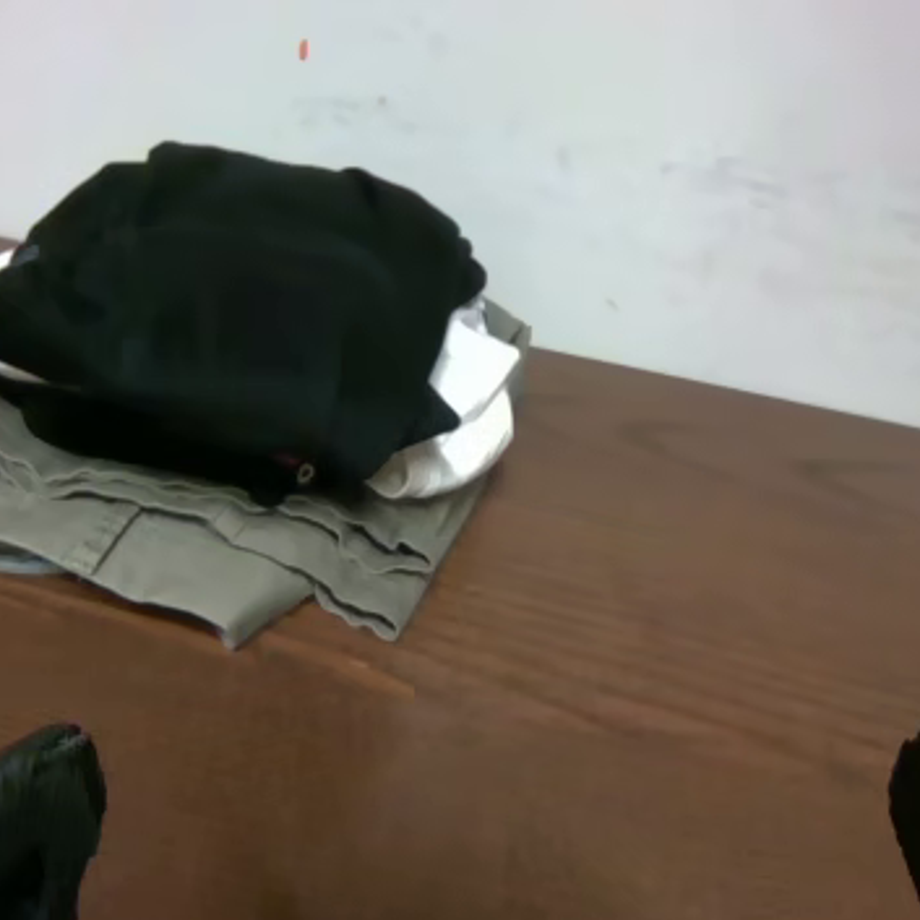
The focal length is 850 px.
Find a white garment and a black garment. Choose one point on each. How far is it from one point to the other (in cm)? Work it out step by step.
White garment: at (441, 465), depth ≈ 37.6 cm
Black garment: at (233, 287), depth ≈ 34.9 cm
Gap in the image plane ≈ 11.2 cm
Depth gap = 37.6 - 34.9 = 2.7 cm
Total distance = √(gap in the image plane² + depth gap²) = √(11.2² + 2.7²) = 11.5 cm
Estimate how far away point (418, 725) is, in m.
0.307
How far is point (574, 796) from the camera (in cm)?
29.4
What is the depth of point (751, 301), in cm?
57.7
